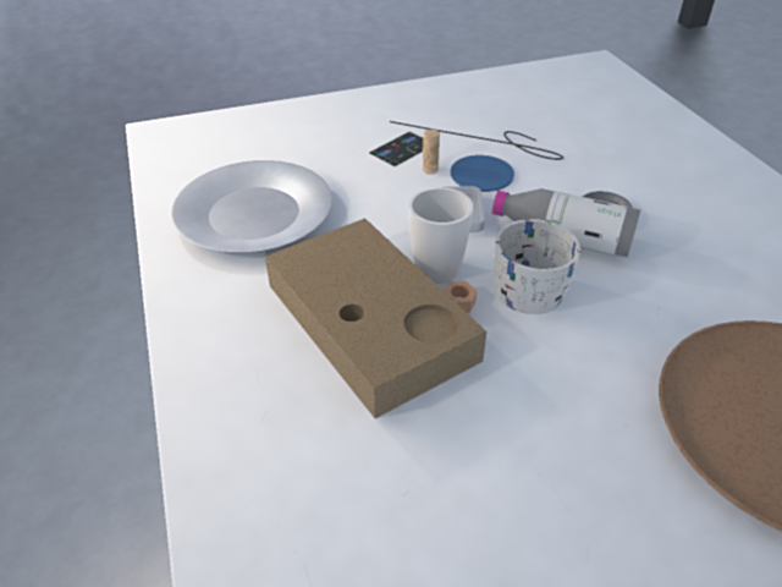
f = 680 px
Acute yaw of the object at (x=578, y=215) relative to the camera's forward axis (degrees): 67°
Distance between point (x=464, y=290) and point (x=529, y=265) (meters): 0.090 m
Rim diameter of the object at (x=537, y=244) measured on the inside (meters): 0.080 m
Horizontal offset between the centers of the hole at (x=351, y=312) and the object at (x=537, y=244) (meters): 0.206 m
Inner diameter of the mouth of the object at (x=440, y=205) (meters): 0.061 m
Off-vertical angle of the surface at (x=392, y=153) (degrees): 90°
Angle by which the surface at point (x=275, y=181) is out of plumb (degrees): 69°
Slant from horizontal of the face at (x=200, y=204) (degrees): 21°
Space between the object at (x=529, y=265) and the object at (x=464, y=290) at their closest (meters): 0.022 m
